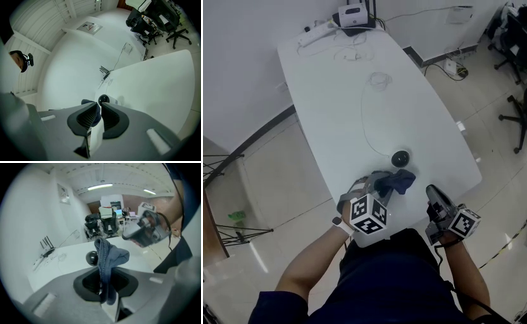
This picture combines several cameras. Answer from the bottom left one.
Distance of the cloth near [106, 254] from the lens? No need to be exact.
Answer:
4 inches
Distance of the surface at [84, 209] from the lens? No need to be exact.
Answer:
101 inches
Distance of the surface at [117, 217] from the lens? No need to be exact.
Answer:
54 inches
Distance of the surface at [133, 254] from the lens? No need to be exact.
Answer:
10 inches
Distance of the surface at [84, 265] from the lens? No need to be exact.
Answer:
10 inches
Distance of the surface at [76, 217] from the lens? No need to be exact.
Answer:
54 inches
